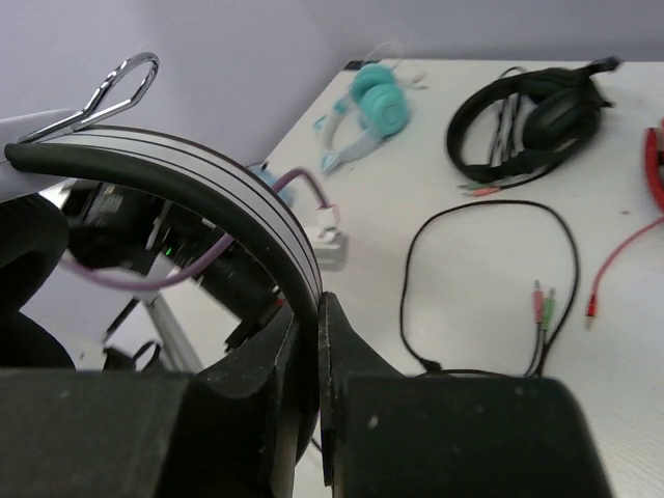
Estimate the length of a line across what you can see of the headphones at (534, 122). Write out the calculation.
Real size: about 19.3 cm
Opposite edges: (446, 139), (600, 111)
Size in the image = sqrt((600 - 446)^2 + (139 - 111)^2) = 157 px
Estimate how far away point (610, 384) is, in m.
0.351
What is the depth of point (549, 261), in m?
0.440
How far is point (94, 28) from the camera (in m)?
0.696
